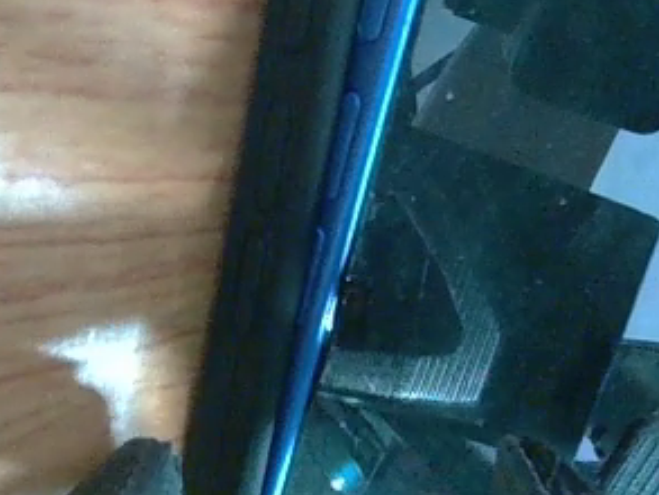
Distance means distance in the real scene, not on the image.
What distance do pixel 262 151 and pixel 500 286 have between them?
3.9 cm

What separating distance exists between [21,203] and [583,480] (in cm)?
5.6

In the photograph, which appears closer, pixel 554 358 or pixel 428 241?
pixel 428 241

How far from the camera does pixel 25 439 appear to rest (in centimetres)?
8.8

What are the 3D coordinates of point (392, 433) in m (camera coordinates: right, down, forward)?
(0.008, 0.023, 0.113)

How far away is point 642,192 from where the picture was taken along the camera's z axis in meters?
0.13

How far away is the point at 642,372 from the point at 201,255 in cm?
9.3

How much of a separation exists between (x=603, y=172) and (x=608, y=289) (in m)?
0.02

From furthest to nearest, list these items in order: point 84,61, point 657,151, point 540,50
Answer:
point 657,151
point 540,50
point 84,61

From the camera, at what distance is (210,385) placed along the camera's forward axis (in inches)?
4.05

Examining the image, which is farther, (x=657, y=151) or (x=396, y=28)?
(x=657, y=151)

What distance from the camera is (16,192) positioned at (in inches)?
3.01

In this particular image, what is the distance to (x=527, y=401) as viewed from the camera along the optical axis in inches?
5.16

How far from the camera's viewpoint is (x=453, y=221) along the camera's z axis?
0.10 m

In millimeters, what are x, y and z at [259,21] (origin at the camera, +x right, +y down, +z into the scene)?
(-7, -23, 89)

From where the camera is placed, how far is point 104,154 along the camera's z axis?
82 millimetres

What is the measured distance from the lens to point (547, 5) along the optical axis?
0.10m

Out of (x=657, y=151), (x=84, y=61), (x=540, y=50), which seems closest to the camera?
(x=84, y=61)

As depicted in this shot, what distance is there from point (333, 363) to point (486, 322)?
0.084 ft

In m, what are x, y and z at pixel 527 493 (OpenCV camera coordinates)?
(0.018, 0.022, 0.082)

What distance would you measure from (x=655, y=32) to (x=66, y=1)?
3.00 inches

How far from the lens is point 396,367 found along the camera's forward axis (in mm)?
108

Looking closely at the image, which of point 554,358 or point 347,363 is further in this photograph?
point 554,358
